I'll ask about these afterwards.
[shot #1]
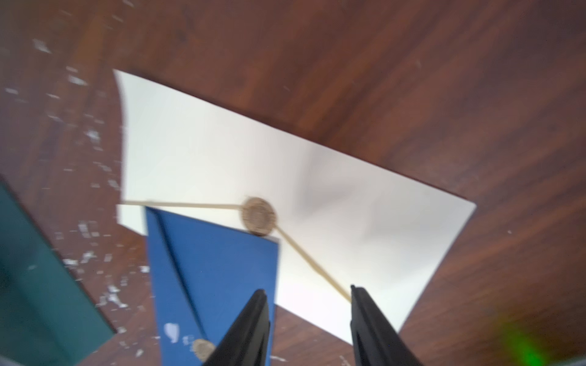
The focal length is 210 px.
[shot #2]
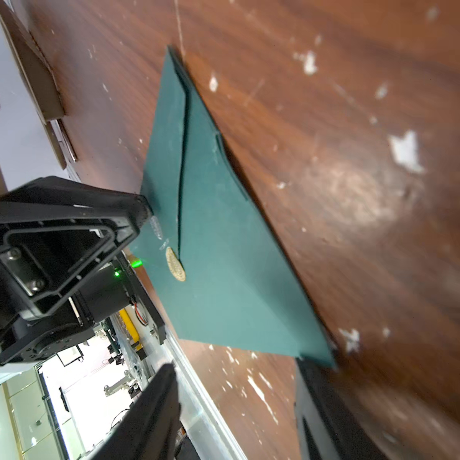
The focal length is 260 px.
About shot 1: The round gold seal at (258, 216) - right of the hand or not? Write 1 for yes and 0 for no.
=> 0
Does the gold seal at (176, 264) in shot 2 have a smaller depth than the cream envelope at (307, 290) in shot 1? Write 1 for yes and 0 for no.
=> 0
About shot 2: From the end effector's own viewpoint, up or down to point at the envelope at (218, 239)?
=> up
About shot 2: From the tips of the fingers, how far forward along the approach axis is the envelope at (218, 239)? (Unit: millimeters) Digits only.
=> 41
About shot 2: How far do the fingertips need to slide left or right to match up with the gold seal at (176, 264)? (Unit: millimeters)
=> 33 left
